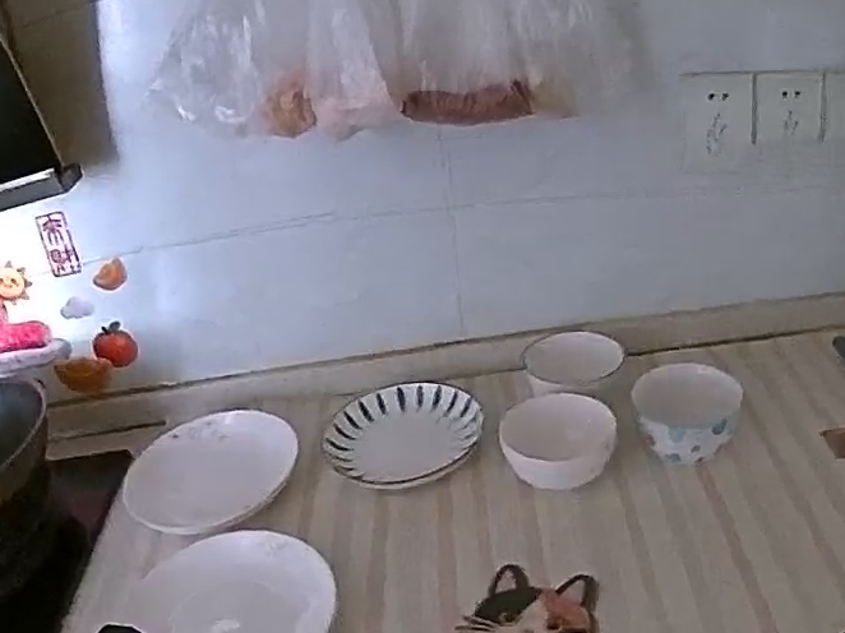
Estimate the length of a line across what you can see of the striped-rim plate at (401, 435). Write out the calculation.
Actual size ≈ 18.1 cm
Opposite edges: (324, 455), (483, 415)
Size in the image = √((483 − 324)² + (455 − 415)²) = 164 px
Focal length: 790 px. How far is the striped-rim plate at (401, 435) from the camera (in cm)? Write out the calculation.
Depth = focal length × actual size ÷ size in the image = 790 × 18.1 ÷ 164 = 87.2 cm
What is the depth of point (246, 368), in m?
0.937
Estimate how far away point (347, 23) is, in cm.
64.3
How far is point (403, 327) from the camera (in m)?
0.931
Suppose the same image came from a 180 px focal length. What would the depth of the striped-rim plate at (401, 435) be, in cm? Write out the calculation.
Depth = focal length × actual size ÷ size in the image = 180 × 18.1 ÷ 164 = 19.9 cm
